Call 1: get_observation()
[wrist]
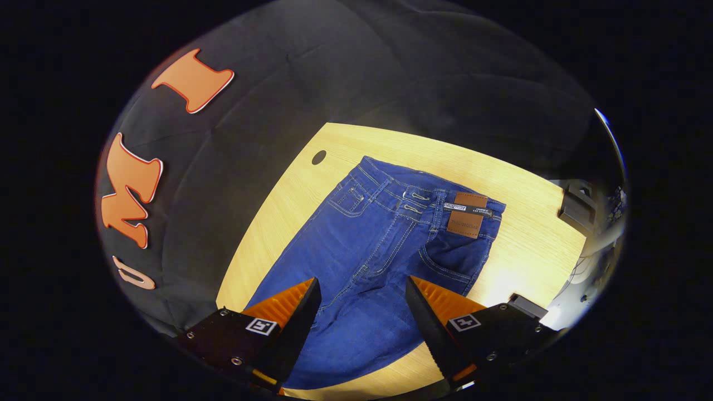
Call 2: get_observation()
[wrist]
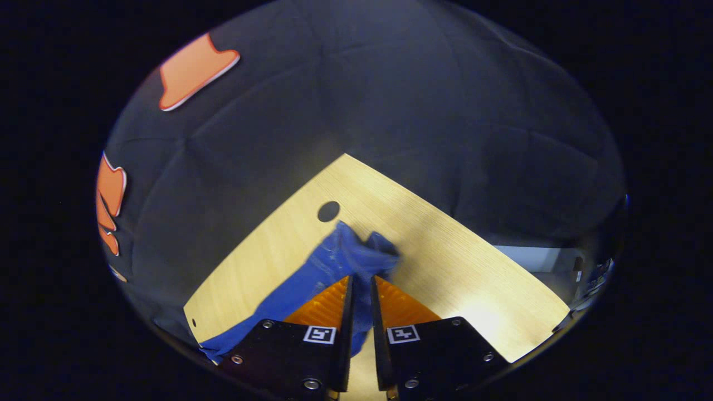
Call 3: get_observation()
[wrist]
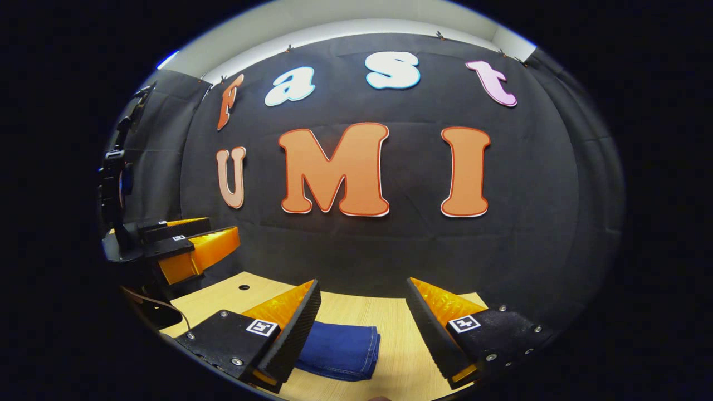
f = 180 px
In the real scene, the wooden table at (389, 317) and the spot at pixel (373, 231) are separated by 32.3 centimeters, point to point.
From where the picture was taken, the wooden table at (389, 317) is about 45.4 centimeters away.
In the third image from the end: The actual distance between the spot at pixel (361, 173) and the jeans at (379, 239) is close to 15.4 centimeters.
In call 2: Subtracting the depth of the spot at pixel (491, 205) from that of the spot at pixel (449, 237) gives -33.4 centimeters.
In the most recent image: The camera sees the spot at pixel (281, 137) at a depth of 53.4 centimeters.
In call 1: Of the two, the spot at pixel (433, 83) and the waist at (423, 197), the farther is the spot at pixel (433, 83).
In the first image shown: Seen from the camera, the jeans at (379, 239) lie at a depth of 24.6 centimeters.
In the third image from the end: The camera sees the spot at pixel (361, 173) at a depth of 33.4 centimeters.
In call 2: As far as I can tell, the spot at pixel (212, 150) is 22.2 centimeters from the camera.
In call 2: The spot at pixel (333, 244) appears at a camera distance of 27.0 centimeters.
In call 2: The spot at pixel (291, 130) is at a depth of 31.1 centimeters.
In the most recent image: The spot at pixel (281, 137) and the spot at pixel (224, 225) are 56.3 centimeters apart.
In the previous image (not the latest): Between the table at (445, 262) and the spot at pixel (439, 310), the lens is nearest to the spot at pixel (439, 310).
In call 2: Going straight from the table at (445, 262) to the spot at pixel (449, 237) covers 4.0 centimeters.
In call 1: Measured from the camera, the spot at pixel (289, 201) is 44.3 centimeters away.
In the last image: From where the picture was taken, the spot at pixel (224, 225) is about 68.8 centimeters away.
